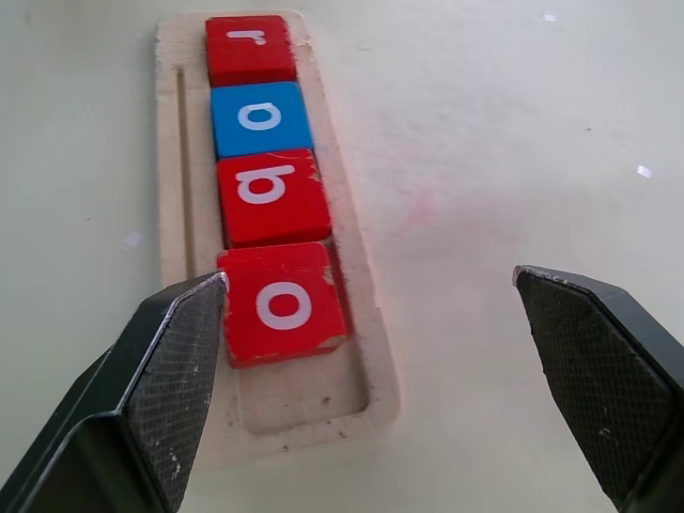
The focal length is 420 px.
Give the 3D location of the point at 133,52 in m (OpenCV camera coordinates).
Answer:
(-0.082, -0.081, 0.168)

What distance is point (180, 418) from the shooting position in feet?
0.22

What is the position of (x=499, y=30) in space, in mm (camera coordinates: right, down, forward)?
(77, -106, 197)

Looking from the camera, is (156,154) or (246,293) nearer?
(246,293)

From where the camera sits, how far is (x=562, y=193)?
0.16 m

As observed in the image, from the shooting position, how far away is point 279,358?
11.2 cm

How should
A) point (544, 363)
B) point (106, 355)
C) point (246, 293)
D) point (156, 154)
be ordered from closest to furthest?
point (106, 355)
point (544, 363)
point (246, 293)
point (156, 154)

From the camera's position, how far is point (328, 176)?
0.469 feet

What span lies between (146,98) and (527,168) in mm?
147

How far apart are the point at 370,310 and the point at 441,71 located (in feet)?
0.38

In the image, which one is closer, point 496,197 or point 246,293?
point 246,293

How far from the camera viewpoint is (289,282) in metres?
0.12

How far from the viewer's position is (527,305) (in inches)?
3.77

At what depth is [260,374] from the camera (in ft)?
0.38

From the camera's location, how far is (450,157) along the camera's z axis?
16.0 centimetres

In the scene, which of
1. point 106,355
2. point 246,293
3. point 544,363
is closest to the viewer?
point 106,355

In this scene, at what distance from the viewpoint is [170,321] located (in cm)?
7.0

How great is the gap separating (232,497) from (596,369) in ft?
0.28

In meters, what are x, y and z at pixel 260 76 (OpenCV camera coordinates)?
(-0.029, -0.067, 0.157)

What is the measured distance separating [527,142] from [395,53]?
0.223 ft

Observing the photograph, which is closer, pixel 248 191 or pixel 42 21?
pixel 248 191

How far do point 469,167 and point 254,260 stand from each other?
0.09 metres

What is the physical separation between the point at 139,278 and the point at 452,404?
0.10 m
